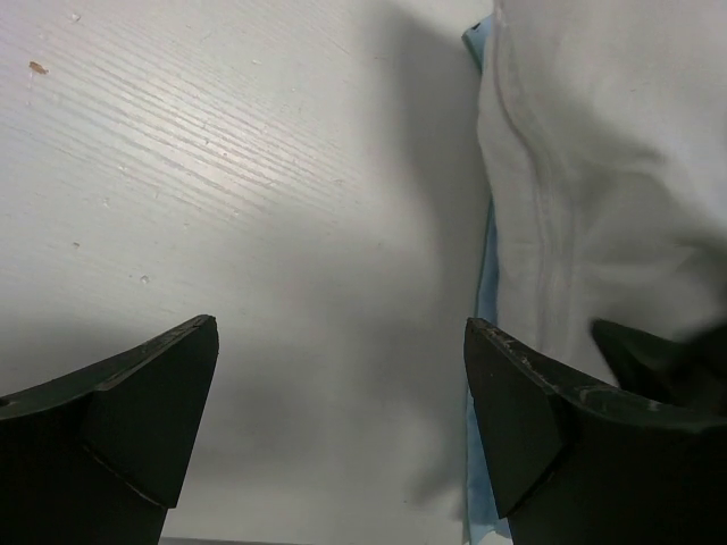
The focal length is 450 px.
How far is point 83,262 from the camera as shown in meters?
0.211

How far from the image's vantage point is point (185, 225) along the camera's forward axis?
23.2cm

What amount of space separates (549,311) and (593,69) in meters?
0.129

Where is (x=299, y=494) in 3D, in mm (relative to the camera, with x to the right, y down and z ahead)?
(-35, 138, 281)

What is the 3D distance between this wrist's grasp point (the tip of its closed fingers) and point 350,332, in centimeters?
13.9

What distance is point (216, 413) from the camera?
250 mm

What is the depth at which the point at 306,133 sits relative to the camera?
0.258 meters

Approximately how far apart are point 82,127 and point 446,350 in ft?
0.859

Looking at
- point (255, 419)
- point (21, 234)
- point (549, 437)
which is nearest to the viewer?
point (549, 437)

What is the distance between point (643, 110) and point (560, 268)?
0.087 meters

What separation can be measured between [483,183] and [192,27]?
21.4cm

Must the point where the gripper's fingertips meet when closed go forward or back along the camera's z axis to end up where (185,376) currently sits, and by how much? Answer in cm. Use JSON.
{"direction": "back", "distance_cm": 2.5}

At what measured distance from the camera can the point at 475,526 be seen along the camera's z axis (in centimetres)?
36.3

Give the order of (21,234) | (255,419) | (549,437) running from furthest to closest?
1. (255,419)
2. (21,234)
3. (549,437)

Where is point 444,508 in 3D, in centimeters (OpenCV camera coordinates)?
(7.0, 18.0, 34.5)

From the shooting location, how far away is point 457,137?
312 mm

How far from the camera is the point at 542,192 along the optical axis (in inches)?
9.84

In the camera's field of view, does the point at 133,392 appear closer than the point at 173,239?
Yes

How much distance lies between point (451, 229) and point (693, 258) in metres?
0.148

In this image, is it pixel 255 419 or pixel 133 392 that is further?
pixel 255 419

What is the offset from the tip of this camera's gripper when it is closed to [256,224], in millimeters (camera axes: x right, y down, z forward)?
(-50, -46, 100)

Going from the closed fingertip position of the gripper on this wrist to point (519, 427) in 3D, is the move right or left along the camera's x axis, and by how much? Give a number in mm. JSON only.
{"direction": "right", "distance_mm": 42}

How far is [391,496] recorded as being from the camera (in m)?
0.318

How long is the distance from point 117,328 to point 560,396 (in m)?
0.210

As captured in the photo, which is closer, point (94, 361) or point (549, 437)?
point (549, 437)

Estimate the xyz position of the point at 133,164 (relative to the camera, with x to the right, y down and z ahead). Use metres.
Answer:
(-0.108, -0.055, 0.217)

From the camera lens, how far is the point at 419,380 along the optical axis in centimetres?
32.0
